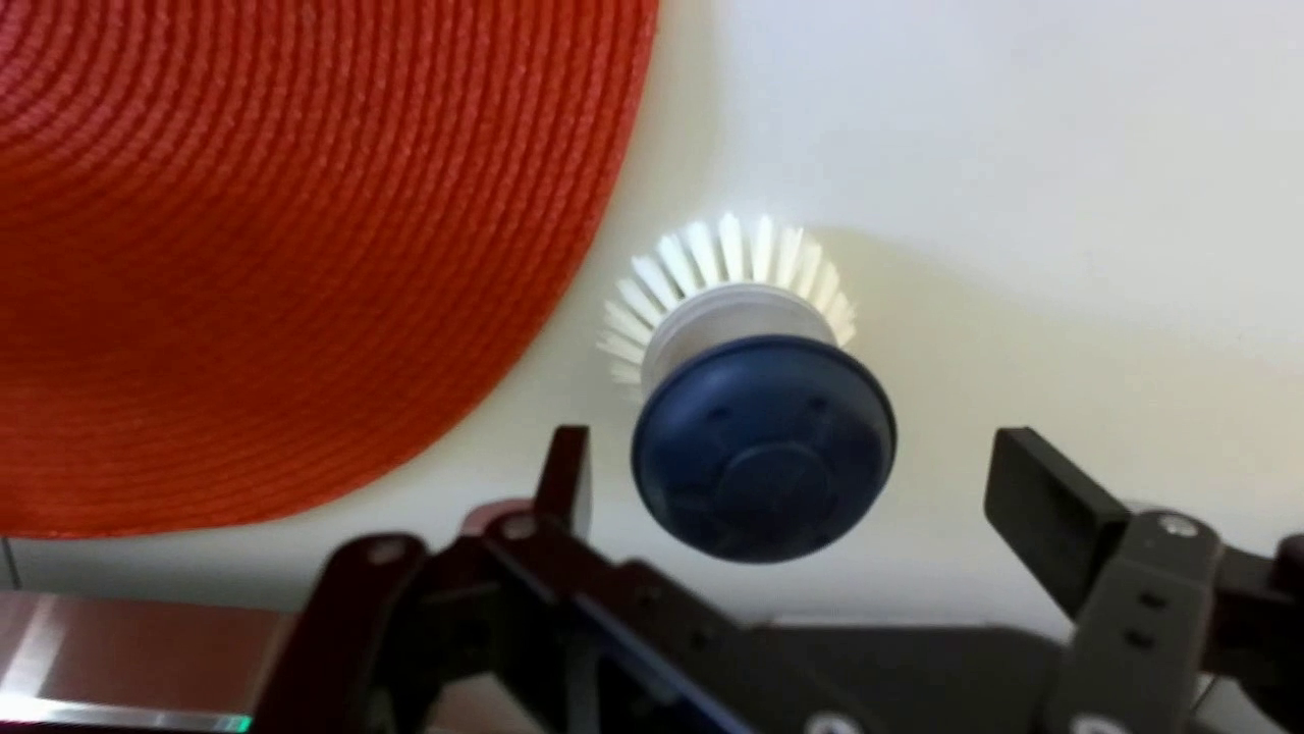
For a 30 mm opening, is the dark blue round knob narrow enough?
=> No.
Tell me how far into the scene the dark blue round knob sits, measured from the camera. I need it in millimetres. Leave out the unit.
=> 150
